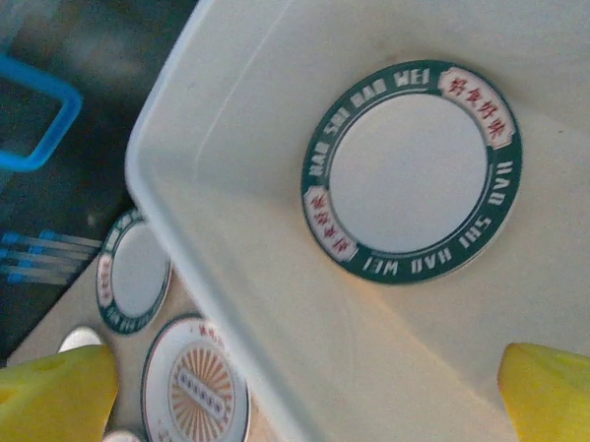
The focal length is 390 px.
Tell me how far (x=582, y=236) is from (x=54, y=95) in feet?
1.626

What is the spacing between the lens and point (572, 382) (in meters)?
0.069

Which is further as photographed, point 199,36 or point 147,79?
point 147,79

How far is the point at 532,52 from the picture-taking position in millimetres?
271

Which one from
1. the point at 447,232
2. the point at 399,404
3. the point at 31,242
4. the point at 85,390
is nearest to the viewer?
the point at 85,390

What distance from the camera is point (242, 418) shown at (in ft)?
1.283

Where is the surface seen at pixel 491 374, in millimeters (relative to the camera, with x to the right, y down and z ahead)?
(140, 110, 270)

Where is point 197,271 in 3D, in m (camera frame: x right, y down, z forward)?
(-0.054, 0.028, 0.214)

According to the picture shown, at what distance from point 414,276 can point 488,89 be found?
0.147 m

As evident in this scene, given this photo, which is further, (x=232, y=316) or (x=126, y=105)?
(x=126, y=105)

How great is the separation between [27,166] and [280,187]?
32.0 centimetres

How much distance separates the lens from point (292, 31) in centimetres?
29.0

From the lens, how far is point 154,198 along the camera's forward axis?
0.253 metres

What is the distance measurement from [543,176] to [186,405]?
16.65 inches

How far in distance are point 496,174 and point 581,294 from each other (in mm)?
96

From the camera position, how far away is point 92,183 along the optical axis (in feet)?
1.701

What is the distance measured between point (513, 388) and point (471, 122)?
0.825 ft

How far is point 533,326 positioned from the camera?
0.261 metres

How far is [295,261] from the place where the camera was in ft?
0.978

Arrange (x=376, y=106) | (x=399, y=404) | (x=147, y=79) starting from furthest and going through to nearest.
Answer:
(x=147, y=79) → (x=376, y=106) → (x=399, y=404)

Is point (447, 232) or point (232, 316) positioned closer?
point (232, 316)

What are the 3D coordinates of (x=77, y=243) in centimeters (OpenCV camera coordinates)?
(-33.6, 3.5, 59.6)

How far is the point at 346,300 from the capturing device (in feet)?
0.959
